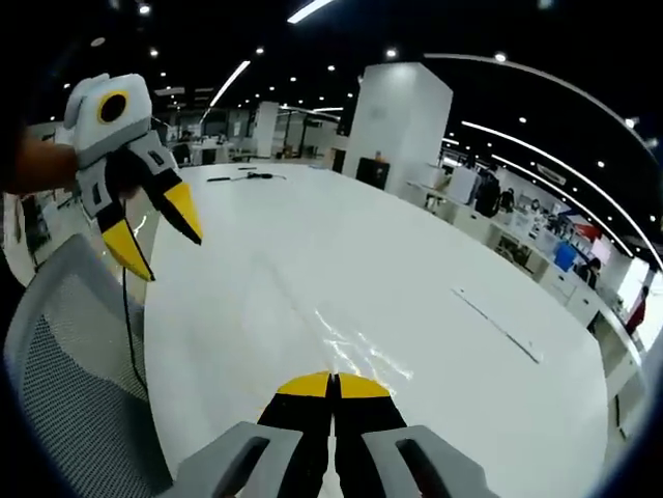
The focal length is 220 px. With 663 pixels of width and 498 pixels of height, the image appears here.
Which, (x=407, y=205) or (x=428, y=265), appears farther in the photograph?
(x=407, y=205)

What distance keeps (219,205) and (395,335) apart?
63.0 centimetres

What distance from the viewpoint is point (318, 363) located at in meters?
0.248

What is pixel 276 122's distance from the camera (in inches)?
189.67

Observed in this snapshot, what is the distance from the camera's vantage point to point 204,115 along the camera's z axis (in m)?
4.198

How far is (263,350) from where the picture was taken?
0.247m

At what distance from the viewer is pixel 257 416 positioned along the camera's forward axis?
173 millimetres

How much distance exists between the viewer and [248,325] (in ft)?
0.900

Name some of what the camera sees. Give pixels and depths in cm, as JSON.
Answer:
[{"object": "glossy white table", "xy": [415, 281], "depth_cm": 45.7}]

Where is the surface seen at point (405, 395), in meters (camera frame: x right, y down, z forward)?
(0.091, 0.162, 0.222)

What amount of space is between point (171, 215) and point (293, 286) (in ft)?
0.857

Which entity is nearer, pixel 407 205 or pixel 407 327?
pixel 407 327

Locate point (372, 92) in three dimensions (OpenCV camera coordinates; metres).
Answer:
(0.569, -2.397, 2.306)

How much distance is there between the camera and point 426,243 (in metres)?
0.678

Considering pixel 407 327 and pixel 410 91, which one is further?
pixel 410 91

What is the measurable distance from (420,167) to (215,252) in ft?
9.603

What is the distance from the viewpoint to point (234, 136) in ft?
15.424

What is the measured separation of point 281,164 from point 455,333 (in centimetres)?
166.2
